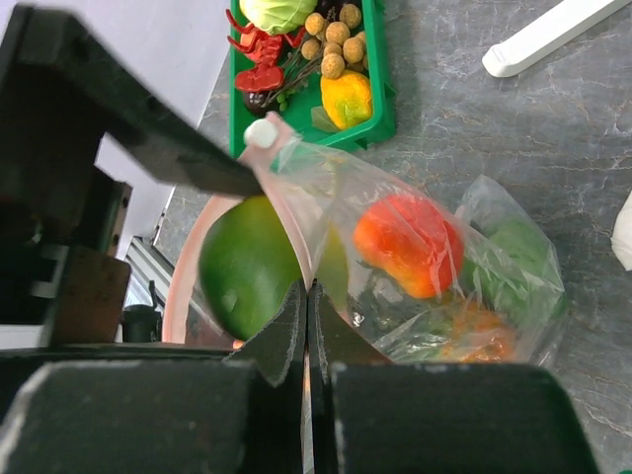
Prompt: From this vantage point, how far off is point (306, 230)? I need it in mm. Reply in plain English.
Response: The camera sees point (306, 230) at a depth of 159mm.

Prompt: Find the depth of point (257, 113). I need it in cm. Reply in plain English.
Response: In this image, the depth of point (257, 113) is roughly 57.0cm.

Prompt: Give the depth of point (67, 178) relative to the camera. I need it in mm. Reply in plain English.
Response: The distance from the camera to point (67, 178) is 143mm.

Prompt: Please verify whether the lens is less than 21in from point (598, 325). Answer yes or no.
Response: yes

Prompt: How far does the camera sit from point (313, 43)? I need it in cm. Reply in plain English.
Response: Looking through the camera, point (313, 43) is about 48.8cm away.

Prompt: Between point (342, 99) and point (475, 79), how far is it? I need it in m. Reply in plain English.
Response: The segment joining point (475, 79) and point (342, 99) has a length of 0.145m.

